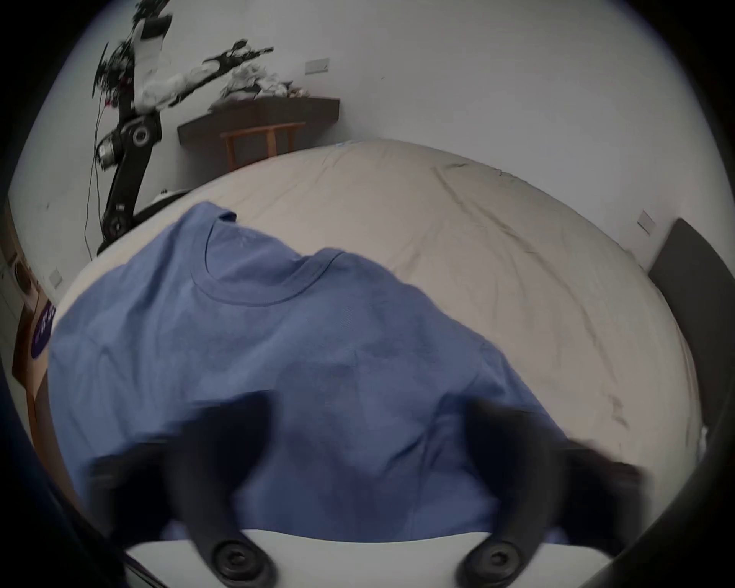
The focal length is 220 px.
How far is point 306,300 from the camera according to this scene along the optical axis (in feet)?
0.49

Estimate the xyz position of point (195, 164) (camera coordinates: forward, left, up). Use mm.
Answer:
(1039, 1228, 932)

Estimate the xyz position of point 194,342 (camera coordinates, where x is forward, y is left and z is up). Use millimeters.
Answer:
(127, 129, -35)

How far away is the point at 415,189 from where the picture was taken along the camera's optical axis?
404mm

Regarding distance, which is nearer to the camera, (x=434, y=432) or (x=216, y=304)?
(x=434, y=432)

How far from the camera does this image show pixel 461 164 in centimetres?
72.7

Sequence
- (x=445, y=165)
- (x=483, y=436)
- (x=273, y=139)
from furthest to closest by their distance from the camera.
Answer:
(x=273, y=139)
(x=445, y=165)
(x=483, y=436)

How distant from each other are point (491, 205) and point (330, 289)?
1.467 ft

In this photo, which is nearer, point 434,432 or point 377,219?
point 434,432

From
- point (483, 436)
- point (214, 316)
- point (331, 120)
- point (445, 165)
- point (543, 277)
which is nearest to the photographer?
point (483, 436)

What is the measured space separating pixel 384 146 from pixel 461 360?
0.95 metres

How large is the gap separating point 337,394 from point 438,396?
0.188 ft

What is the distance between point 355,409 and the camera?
10.8 cm

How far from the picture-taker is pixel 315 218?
277 mm

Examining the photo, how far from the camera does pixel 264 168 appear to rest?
0.45 m

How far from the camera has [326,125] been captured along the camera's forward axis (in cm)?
108.6

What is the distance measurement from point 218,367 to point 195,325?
0.164ft

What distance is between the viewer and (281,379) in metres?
0.11

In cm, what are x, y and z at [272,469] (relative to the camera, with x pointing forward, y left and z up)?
(7.9, 4.7, -8.6)

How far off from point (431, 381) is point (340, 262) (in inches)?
4.39

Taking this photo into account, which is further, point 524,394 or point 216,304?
point 216,304

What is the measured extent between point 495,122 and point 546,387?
1.20m

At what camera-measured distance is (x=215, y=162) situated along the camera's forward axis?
1162mm
